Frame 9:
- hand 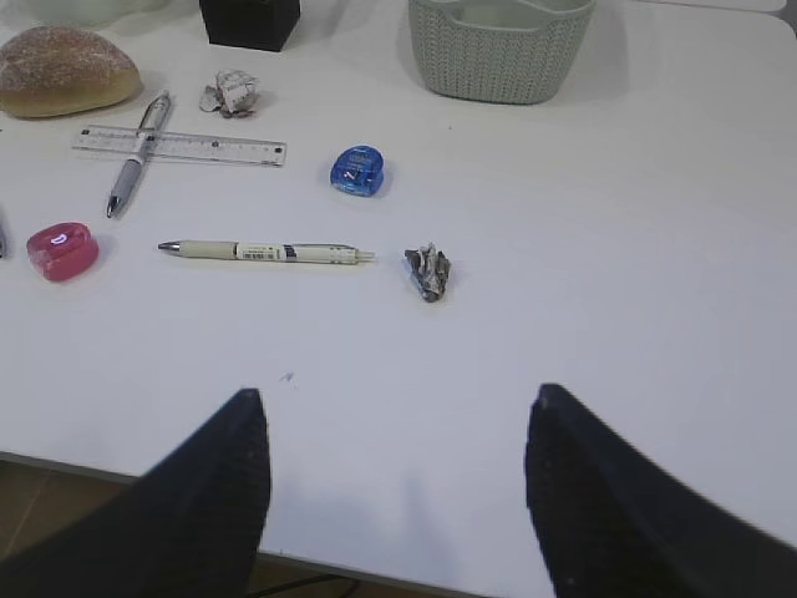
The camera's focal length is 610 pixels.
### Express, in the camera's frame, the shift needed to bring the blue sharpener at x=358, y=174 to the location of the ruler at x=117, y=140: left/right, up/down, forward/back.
19.7 cm left, then 3.4 cm up, then 4.2 cm forward

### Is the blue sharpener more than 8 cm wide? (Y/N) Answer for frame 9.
N

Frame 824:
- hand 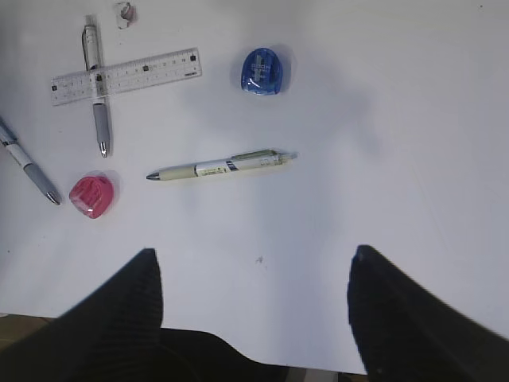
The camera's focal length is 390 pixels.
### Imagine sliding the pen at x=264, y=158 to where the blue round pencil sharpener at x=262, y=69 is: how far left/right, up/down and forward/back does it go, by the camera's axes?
0.2 cm left, then 8.0 cm up, then 0.8 cm back

